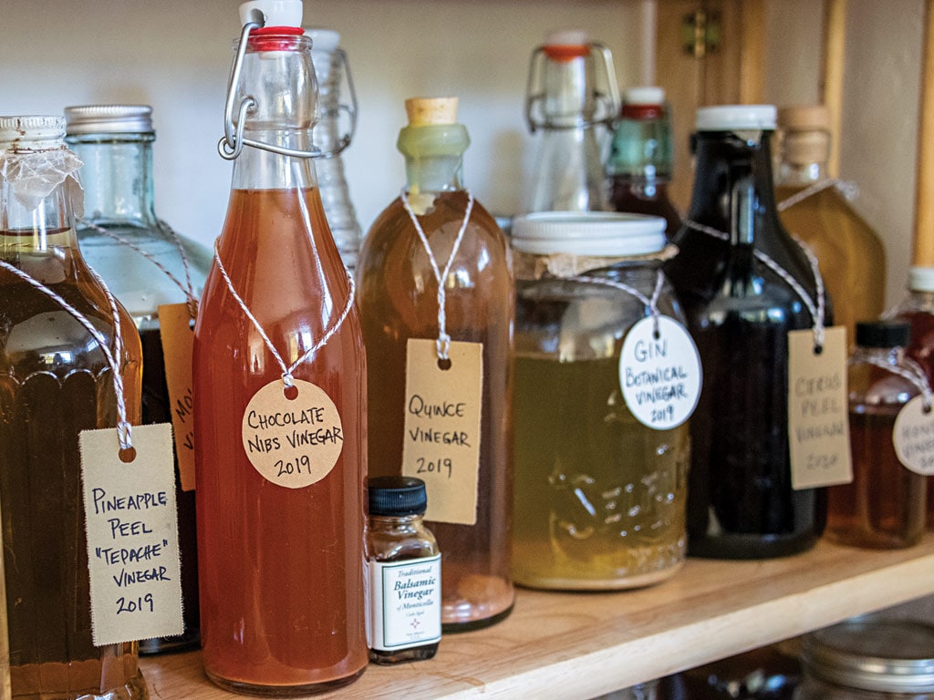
the kraft paper tag located at (130, 535) length estimate: 102 millimeters.
length estimate for the glass jar located at (585, 411): 216 millimeters.
the dark brown bottle located at (741, 348) vs the kraft paper tag located at (130, 535) nearer: The kraft paper tag.
the dark brown bottle located at (741, 348) longest visible dimension: 275 millimeters.
